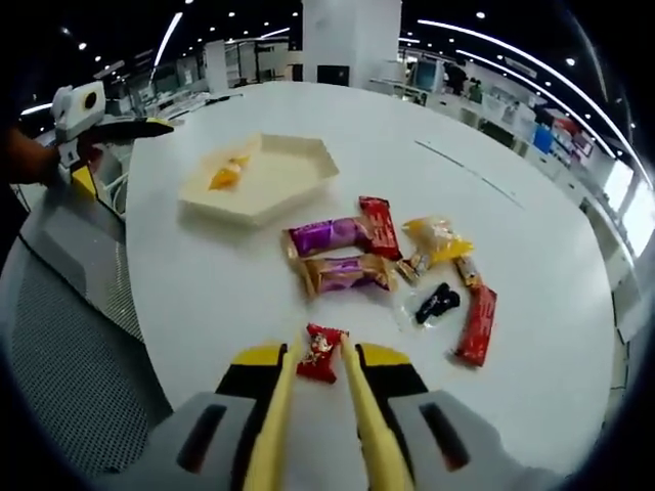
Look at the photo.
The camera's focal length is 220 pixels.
> What depth does the camera see the tray at pixel (261, 176) at?
a) 58 centimetres
b) 28 centimetres
b) 28 centimetres
> Can you tell if the small red candy at pixel (319, 352) is closer to the camera than the spot at pixel (329, 172)?
a) No
b) Yes
b) Yes
> What distance separates the spot at pixel (306, 191) from the camera?
a) 22 centimetres
b) 14 centimetres
a) 22 centimetres
